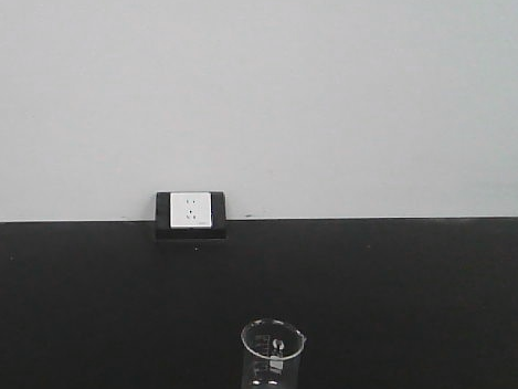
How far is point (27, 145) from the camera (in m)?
1.11
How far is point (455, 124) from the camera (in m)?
1.13
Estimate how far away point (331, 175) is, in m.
1.16
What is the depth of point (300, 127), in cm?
111.6
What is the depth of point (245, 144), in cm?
112.8
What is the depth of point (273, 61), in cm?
106.5
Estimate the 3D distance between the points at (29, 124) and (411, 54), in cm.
76.4
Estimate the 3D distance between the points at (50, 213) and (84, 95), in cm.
26.5
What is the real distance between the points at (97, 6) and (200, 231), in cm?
46.8
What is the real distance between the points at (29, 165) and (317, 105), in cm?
59.6
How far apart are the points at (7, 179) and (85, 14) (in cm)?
37.4
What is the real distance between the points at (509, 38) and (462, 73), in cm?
10.4
